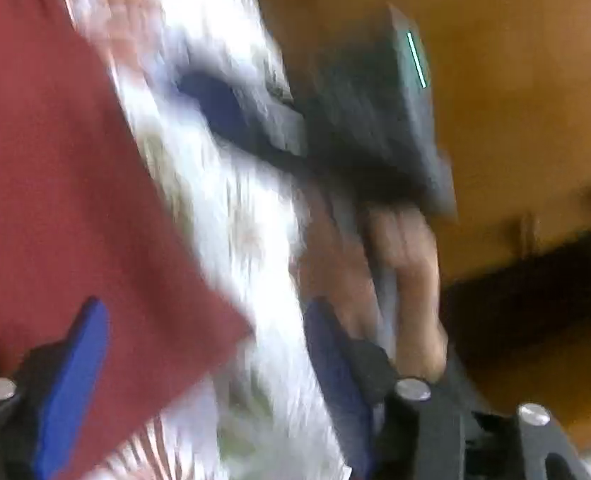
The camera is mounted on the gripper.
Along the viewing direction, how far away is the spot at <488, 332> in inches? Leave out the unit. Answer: 98.8
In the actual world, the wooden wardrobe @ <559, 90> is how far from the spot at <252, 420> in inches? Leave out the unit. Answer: 70.6
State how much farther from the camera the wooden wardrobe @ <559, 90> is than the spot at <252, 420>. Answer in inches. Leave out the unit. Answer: 46.5
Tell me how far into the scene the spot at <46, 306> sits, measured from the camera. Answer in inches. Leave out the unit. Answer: 6.7
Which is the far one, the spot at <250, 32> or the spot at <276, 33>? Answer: spot at <276, 33>
